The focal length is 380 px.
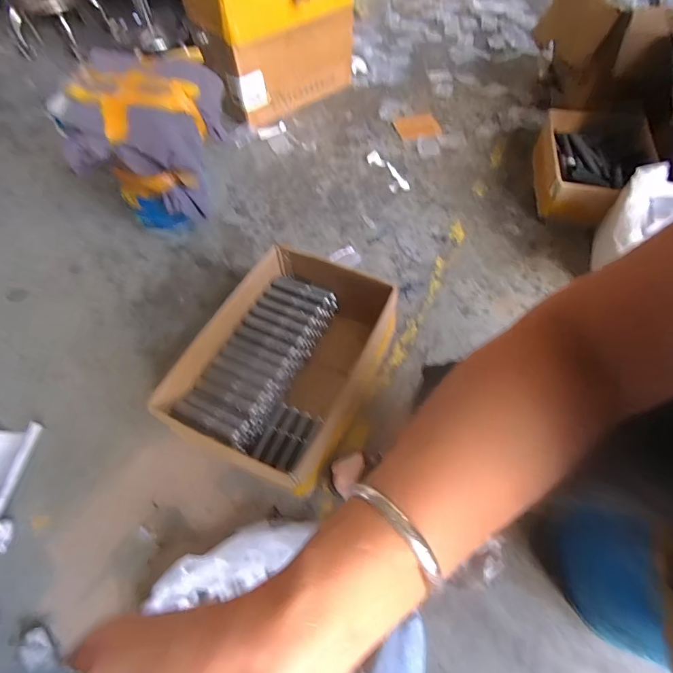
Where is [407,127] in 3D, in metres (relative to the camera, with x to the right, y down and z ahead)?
(0.223, -0.656, 1.202)

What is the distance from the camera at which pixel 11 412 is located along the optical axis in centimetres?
77.6

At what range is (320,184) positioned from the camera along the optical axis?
1128 millimetres

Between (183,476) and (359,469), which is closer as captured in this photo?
(359,469)

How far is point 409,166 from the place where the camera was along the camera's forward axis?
1.167 m

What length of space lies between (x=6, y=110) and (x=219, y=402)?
4.727ft

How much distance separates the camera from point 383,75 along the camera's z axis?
4.902 feet

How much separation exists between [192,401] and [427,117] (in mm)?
1123

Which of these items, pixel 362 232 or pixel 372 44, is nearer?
pixel 362 232

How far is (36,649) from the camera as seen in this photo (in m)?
0.555

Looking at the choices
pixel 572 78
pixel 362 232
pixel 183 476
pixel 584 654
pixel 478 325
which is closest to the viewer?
pixel 584 654

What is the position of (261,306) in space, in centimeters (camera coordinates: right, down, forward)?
(-15.4, -6.2, 78.5)

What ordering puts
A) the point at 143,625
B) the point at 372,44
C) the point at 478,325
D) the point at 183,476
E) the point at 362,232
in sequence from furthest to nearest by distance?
the point at 372,44 > the point at 362,232 > the point at 478,325 > the point at 183,476 > the point at 143,625

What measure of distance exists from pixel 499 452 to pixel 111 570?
0.730 metres

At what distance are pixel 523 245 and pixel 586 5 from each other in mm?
825

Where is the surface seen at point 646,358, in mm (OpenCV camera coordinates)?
(156, 11, 192)

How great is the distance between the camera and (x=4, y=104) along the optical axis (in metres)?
1.336

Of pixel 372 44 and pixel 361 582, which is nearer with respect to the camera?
pixel 361 582

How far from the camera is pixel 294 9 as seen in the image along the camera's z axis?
112.4cm

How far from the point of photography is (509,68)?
1473 millimetres

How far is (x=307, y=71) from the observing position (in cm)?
122.5

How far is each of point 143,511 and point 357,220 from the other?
2.725ft

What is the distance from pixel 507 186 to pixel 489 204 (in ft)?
0.339
